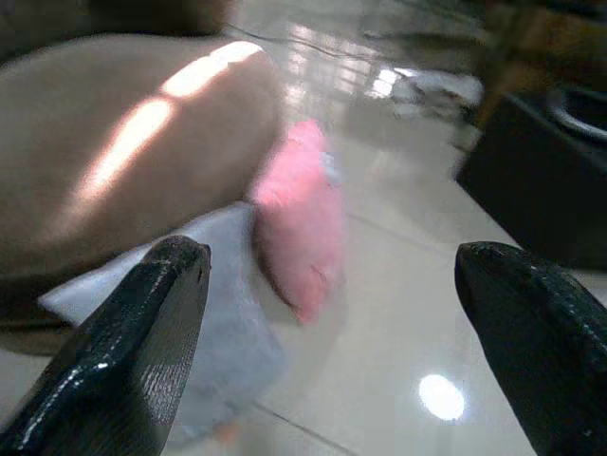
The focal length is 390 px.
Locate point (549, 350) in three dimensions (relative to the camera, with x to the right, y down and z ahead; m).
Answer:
(0.043, 0.022, 0.067)

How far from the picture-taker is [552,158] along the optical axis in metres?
0.948

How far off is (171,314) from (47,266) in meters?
0.481

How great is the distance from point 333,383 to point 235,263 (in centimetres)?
41.4

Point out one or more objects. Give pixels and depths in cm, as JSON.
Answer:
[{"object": "pink pillow", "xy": [299, 223], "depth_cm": 63.2}, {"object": "grey pillow", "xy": [228, 343], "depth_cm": 52.9}]

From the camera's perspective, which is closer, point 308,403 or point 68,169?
point 68,169

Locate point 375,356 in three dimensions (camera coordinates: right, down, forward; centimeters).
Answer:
(15.4, 27.9, 82.6)

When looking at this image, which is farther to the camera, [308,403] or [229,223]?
[308,403]

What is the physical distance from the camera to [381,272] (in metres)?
0.950

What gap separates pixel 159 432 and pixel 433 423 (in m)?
0.817

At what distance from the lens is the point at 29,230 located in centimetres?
45.5

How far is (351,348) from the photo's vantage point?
831 millimetres

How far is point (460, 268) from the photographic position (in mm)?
101

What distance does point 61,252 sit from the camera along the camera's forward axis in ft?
1.516

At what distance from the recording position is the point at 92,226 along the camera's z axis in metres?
0.475

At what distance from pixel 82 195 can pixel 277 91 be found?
16.10 inches

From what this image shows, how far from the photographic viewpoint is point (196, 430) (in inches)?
25.25

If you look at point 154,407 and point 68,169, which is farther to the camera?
point 68,169
